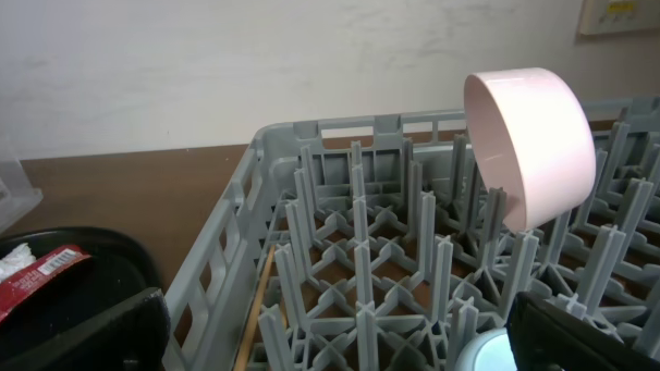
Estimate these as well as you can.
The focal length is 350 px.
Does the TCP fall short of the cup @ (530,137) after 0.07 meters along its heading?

yes

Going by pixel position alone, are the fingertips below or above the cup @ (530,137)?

below

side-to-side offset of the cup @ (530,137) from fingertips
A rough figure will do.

right by 5 inches

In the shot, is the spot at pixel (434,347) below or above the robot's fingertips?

below

